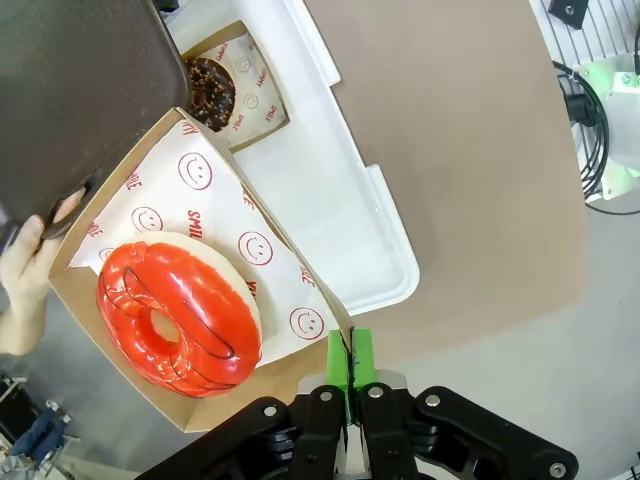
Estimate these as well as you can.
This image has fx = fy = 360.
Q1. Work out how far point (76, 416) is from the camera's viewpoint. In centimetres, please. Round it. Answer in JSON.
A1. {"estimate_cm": 271}

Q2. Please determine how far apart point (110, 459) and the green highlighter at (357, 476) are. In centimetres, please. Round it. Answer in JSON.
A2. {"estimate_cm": null}

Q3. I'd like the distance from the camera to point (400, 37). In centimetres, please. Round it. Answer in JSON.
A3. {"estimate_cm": 34}

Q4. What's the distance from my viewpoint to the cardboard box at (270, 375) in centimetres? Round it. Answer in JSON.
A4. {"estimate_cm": 19}

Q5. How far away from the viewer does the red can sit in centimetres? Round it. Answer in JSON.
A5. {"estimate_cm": null}

